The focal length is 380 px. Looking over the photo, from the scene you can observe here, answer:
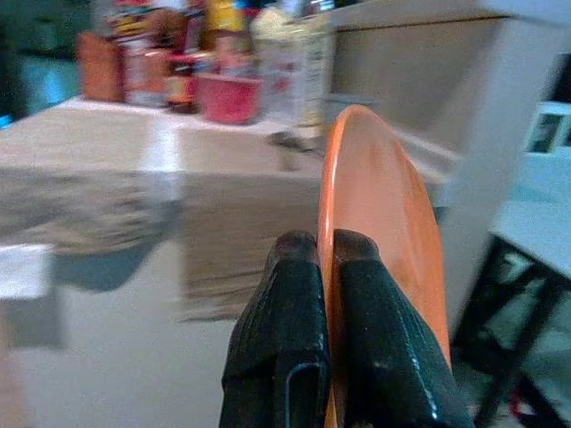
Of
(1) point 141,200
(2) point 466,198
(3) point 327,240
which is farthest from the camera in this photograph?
(2) point 466,198

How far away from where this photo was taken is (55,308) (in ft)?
1.438

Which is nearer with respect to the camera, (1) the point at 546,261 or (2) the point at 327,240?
(2) the point at 327,240

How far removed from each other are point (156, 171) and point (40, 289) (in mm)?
168

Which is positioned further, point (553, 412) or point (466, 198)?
point (553, 412)

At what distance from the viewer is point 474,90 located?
450 millimetres

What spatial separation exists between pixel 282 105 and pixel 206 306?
444 mm

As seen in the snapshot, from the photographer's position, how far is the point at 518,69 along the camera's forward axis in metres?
0.419

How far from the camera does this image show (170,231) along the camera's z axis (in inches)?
16.54

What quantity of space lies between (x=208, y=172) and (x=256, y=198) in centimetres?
6.1

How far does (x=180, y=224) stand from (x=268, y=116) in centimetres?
43.4

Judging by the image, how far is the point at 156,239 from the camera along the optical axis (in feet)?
1.389

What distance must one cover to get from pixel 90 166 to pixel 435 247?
1.069 feet

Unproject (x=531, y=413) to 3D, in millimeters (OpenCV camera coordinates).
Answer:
(599, 486, 900)

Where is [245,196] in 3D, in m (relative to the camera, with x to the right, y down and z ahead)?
(-0.044, -0.020, 0.420)

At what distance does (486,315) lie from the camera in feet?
2.604

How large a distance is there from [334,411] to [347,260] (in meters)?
0.029

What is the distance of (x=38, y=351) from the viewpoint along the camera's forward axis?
1.510 ft

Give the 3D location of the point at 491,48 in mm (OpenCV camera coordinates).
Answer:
(235, -189, 422)

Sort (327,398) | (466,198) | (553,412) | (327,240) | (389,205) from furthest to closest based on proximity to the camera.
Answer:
(553,412) → (466,198) → (389,205) → (327,240) → (327,398)

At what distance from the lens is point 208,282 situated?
46.3 cm

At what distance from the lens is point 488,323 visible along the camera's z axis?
0.804m

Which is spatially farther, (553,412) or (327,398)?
(553,412)
